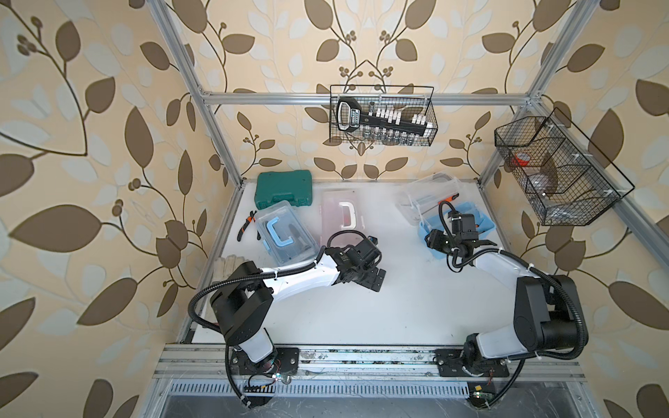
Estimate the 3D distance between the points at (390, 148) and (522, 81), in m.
0.512
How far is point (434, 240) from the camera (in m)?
0.841
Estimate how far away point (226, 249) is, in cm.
101.6
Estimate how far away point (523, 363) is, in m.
0.697
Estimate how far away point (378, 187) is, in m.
1.236
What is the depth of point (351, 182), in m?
1.248
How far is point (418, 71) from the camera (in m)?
0.872
